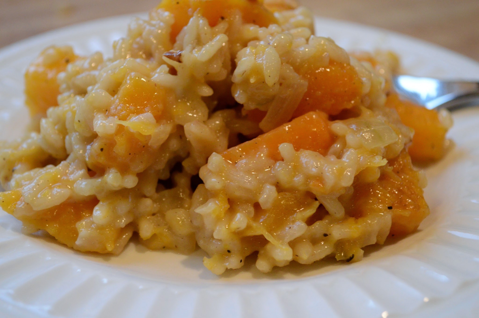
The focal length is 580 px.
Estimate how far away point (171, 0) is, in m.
0.146
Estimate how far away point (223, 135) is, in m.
0.140
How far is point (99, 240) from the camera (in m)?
0.131
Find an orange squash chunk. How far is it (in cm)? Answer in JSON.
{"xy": [290, 133], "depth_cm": 13.4}
